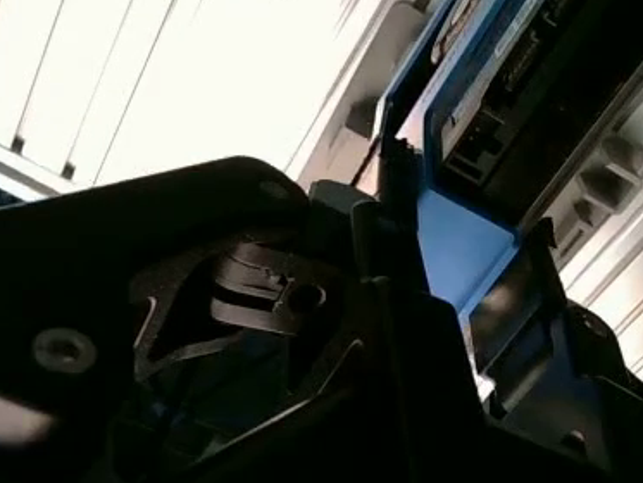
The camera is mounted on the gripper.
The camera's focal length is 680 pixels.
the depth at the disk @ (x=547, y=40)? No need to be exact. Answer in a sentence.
From where the picture was taken, the disk @ (x=547, y=40) is about 12 cm away.

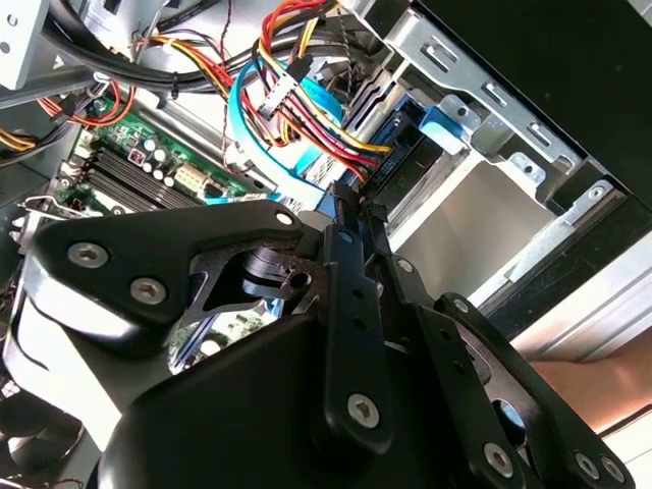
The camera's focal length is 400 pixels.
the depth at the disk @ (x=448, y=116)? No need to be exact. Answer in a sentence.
From where the picture was taken, the disk @ (x=448, y=116) is about 15 cm away.

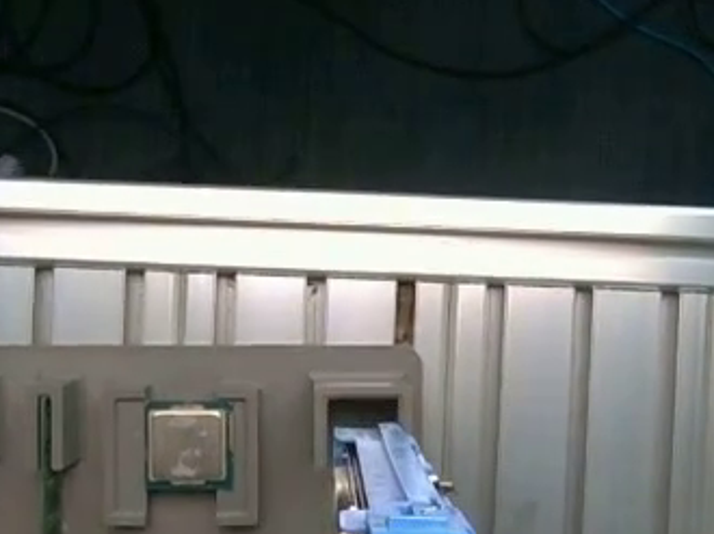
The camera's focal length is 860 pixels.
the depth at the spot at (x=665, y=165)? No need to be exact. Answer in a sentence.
From where the picture was taken, the spot at (x=665, y=165) is about 122 cm away.

